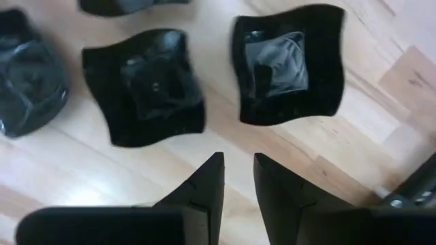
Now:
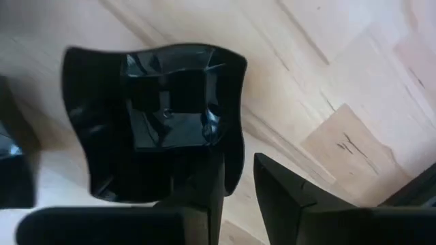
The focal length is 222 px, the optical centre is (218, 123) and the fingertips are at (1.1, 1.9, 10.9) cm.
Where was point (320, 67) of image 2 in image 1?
[388, 18]
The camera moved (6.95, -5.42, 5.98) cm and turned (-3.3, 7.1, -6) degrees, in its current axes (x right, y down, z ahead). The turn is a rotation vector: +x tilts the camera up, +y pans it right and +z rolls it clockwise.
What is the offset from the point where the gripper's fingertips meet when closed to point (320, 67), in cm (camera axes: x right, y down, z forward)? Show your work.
Same point in image 1: (388, 18)
Lens distortion: too large to triangulate
Estimated depth: about 15.4 cm
Right of the camera = (x - centre x) * depth / focal length = (320 - 218) * 15.4 / 222 = 7.1 cm
Down from the camera = (y - centre y) * depth / focal length = (67 - 123) * 15.4 / 222 = -3.9 cm
From the fingertips = (right, down, depth) - fingertips = (7.1, -3.9, 15.4) - (1.1, 1.9, 10.9) = (6.0, -5.8, 4.5) cm
Between the fingers? no
